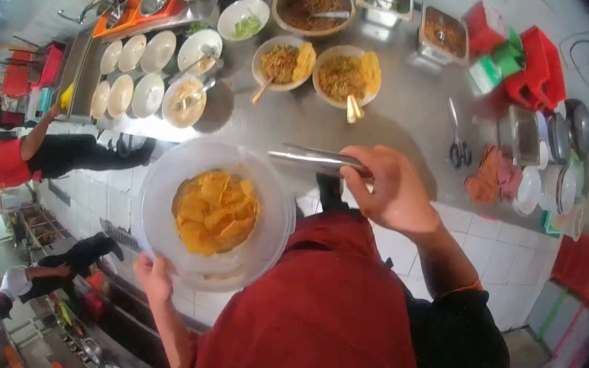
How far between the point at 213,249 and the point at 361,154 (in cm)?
45.5

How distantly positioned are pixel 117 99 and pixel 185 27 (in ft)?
1.239

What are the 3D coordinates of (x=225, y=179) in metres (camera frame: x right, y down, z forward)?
(-0.187, -0.013, 0.596)

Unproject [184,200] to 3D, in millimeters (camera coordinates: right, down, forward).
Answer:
(-288, 44, 546)

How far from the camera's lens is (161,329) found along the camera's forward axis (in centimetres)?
30.6

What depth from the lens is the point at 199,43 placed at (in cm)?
56.7

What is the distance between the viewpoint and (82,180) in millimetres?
1807

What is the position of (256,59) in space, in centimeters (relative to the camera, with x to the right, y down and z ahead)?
(-9.9, -33.2, 53.4)

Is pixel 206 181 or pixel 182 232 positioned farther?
pixel 206 181

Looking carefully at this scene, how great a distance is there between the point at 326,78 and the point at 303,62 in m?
0.070

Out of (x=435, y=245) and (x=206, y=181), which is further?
(x=206, y=181)

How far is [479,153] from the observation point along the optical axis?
1.690 feet

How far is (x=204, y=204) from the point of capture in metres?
0.584

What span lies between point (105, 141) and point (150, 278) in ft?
7.314

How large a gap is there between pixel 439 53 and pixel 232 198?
723mm

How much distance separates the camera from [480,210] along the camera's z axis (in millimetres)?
515

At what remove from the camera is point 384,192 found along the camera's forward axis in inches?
9.30

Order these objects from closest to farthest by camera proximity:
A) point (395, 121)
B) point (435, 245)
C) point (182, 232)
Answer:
point (435, 245) → point (182, 232) → point (395, 121)

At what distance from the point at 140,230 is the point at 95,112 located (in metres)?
0.780

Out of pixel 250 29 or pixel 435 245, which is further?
pixel 250 29

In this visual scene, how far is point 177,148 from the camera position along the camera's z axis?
50.8 centimetres

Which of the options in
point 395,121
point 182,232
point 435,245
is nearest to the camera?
point 435,245

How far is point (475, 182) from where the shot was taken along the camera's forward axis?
0.519 metres
